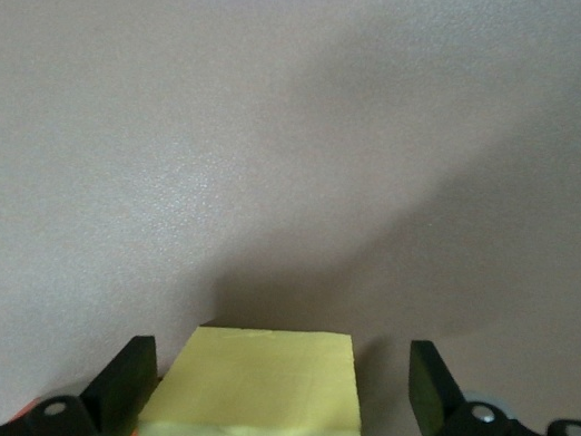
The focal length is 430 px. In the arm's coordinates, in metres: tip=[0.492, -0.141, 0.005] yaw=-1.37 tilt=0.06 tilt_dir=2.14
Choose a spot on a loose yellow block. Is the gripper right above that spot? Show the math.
Loose yellow block: pixel (253, 395)
Where the gripper would land: (283, 362)
Error right in the image ≈ -0.005 m
Error up in the image ≈ 0.005 m (as if seen from straight overhead; perspective puts the point's pixel below the landing spot)
Image right, in the arm's axes = (cos(yaw), sin(yaw)) = (cos(-1.37), sin(-1.37)) = (0.199, -0.980)
Image up, in the arm's axes = (-sin(yaw), cos(yaw)) = (0.980, 0.199)
Move = error right × image right + error up × image up = -0.005 × (0.199, -0.980) + 0.005 × (0.980, 0.199) = (0.004, 0.006) m
New position = tip + move = (0.492, -0.141) + (0.004, 0.006) = (0.496, -0.135) m
Distance to move = √(0.004² + 0.006²) = 0.007 m
Lined up (within 0.02 m)? 0.007 < 0.02, so yes
